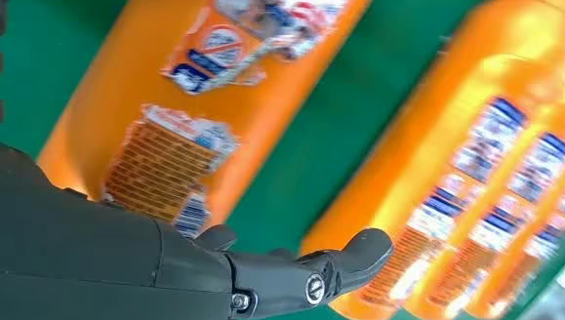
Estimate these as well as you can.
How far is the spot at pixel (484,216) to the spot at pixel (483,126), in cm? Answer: I'd say 9.0 centimetres.
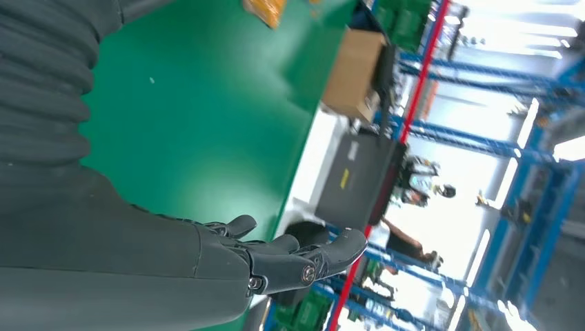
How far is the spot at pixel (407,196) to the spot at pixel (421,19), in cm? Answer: I'd say 221.6 centimetres.
